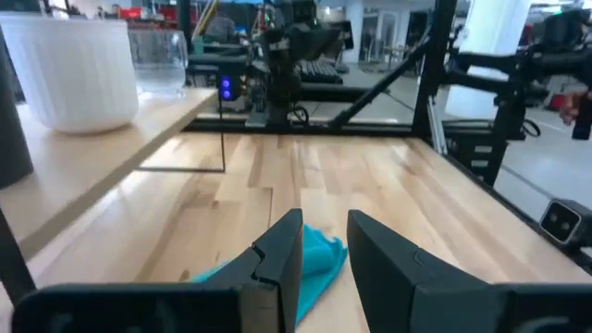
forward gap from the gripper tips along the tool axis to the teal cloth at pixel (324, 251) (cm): 17.1
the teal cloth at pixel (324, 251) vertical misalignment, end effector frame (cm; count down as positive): +13.3
